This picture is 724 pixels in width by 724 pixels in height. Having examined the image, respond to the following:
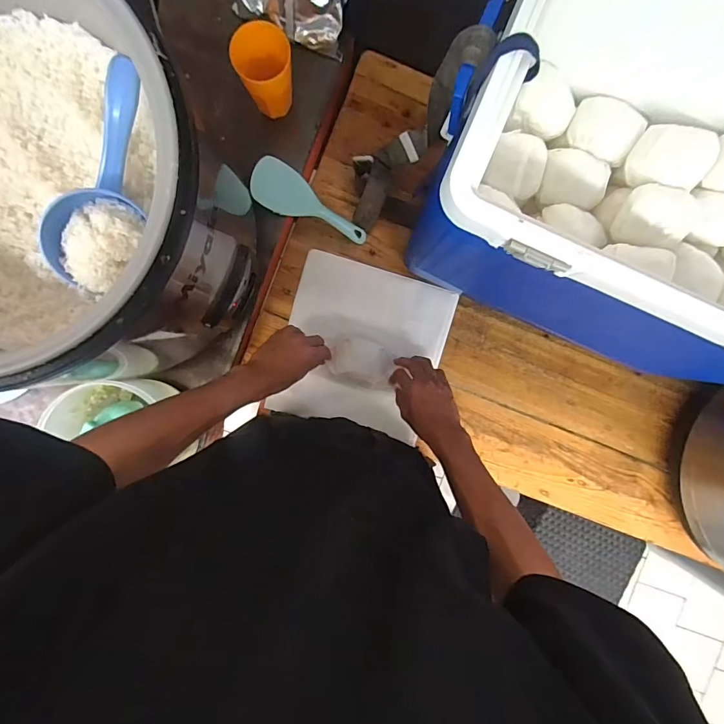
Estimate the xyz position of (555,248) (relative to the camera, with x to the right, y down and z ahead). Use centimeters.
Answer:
(17.1, -10.0, 37.9)

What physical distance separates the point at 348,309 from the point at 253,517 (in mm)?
340

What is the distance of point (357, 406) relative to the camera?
2.328 ft

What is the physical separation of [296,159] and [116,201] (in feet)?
1.041

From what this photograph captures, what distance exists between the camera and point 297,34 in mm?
613

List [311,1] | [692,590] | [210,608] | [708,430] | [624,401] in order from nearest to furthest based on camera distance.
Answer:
[210,608]
[311,1]
[708,430]
[624,401]
[692,590]

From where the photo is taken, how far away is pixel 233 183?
22.73 inches

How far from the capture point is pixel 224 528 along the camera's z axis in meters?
0.550

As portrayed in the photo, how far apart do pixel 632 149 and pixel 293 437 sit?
571 mm

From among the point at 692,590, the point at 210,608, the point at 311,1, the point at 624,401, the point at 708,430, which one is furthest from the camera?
the point at 692,590

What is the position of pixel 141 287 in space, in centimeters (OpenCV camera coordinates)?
(-17.4, -5.9, 33.8)

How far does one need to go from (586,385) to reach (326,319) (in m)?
0.460

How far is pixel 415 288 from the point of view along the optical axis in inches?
27.70

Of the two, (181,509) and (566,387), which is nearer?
(181,509)

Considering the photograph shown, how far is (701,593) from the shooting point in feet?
4.738

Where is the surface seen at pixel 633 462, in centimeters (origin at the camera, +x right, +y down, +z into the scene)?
(47.1, 17.4, 74.1)

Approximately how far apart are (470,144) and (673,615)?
1827 millimetres

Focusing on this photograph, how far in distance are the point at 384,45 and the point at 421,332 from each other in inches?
39.35

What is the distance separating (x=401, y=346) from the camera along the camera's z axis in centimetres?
69.7

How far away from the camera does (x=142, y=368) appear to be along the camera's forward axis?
59.2cm

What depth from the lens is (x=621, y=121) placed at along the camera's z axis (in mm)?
529

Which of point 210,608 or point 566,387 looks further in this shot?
point 566,387

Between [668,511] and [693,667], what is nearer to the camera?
[668,511]
